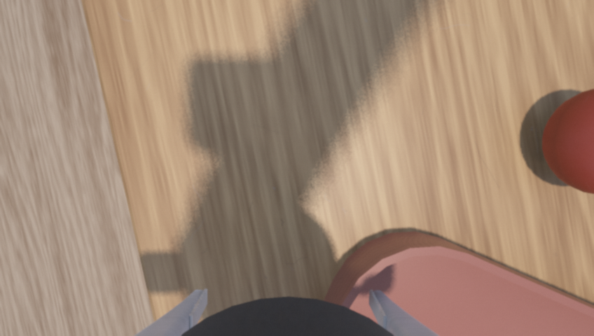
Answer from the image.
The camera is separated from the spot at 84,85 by 100 centimeters.
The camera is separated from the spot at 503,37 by 18 centimeters.
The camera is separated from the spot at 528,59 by 18 centimeters.
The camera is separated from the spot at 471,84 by 18 centimeters.
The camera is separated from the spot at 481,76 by 18 centimeters.
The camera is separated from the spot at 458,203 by 19 centimeters.
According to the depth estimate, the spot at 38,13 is 99 centimeters from the camera.
